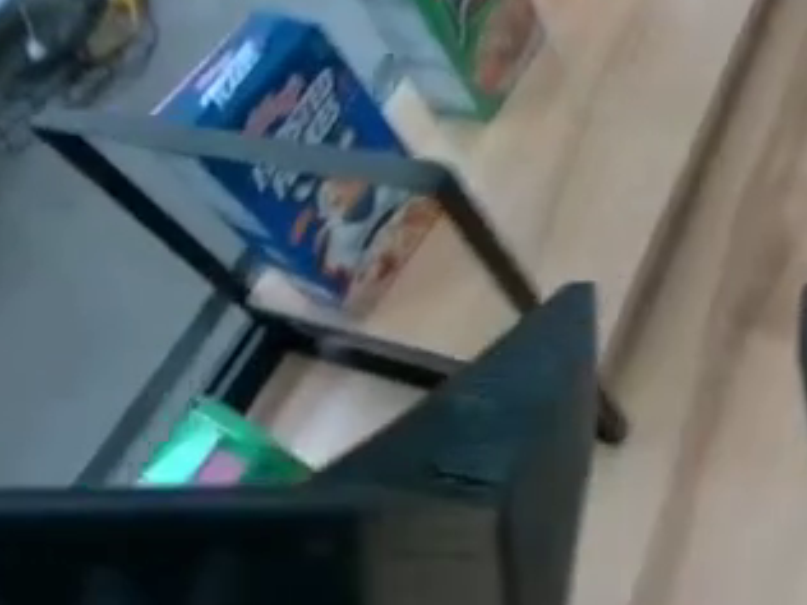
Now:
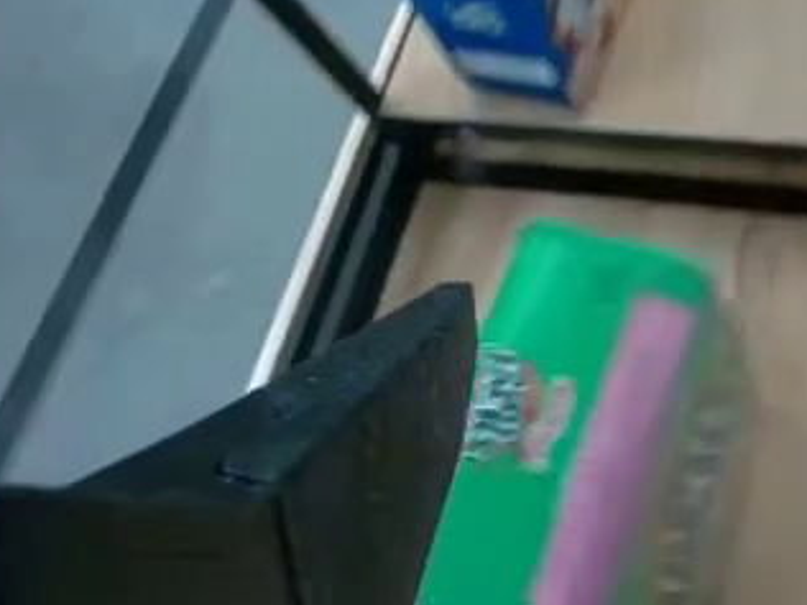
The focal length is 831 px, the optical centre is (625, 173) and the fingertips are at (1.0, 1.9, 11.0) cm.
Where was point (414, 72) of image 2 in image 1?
[267, 282]
